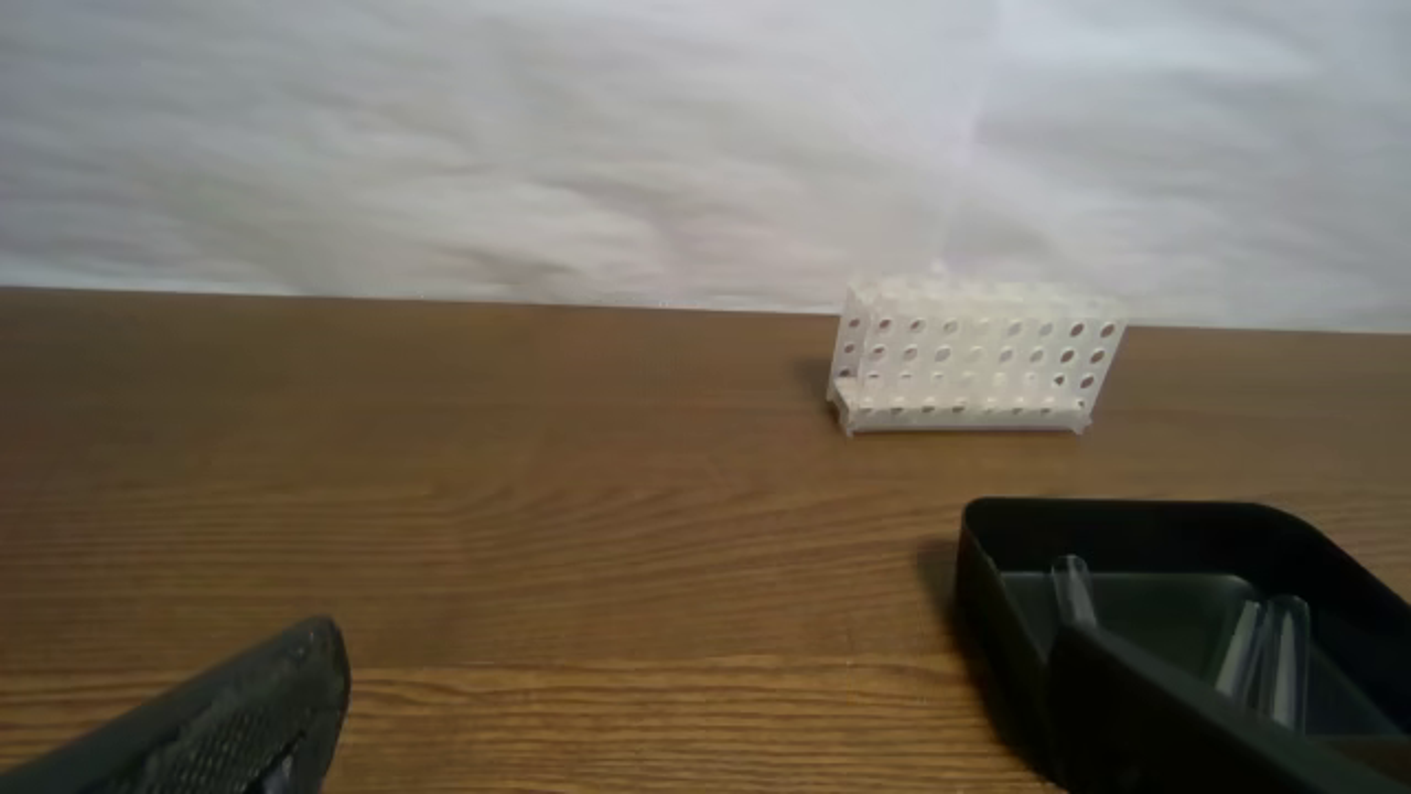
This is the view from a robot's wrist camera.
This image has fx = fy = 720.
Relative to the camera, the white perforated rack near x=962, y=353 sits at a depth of 46.1 cm.
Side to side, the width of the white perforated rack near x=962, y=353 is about 9.9 cm.
